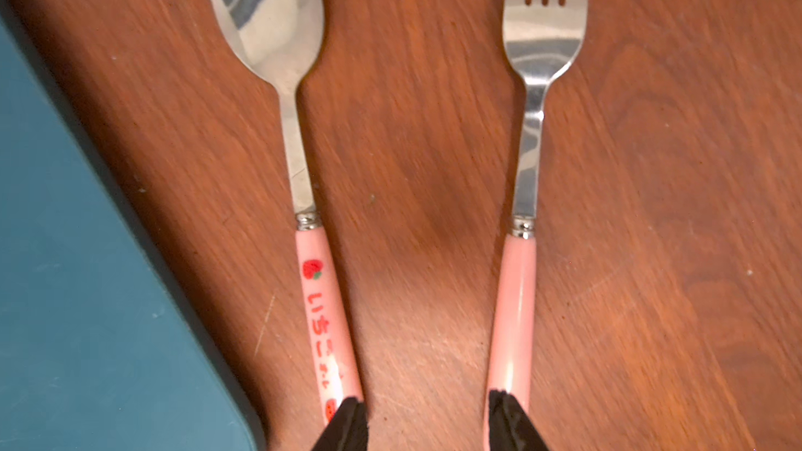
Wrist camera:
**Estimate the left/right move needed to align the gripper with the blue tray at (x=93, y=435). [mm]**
138 millimetres to the left

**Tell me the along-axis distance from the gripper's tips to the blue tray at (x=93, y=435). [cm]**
3.2 centimetres

